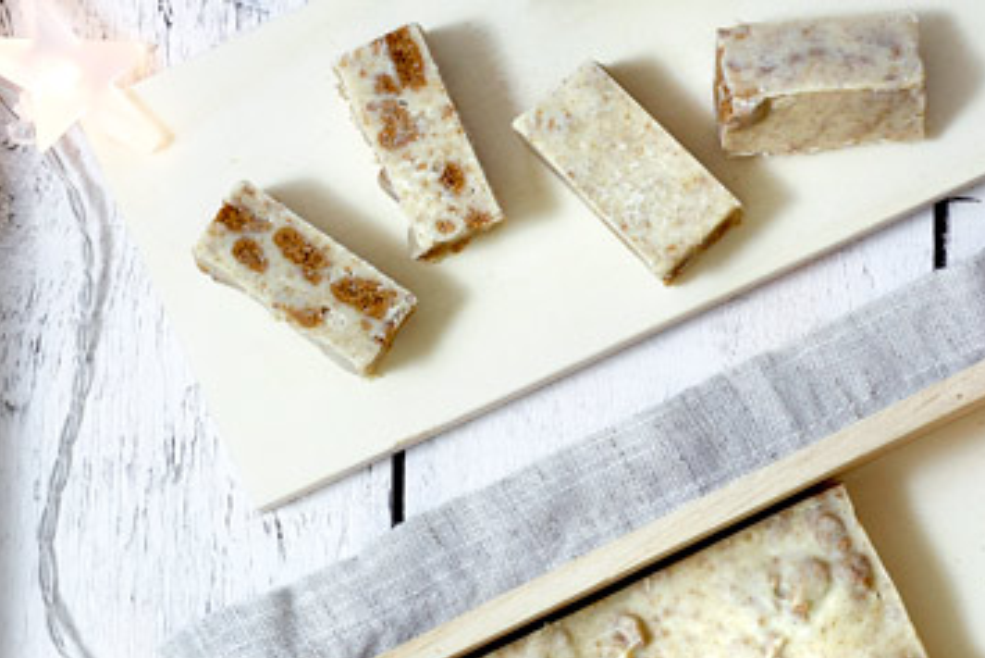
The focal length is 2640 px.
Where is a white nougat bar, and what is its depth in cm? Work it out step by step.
Pixel: (417, 140)
Opposite edges: (375, 40), (461, 245)
Size in the image = √((461 − 375)² + (245 − 40)²) = 222 px
Real size ≈ 4.9 cm
Depth = focal length × real size ÷ size in the image = 2640 × 4.9 ÷ 222 = 58.3 cm
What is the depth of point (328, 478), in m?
0.592
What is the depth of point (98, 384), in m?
0.601
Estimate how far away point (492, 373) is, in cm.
58.8
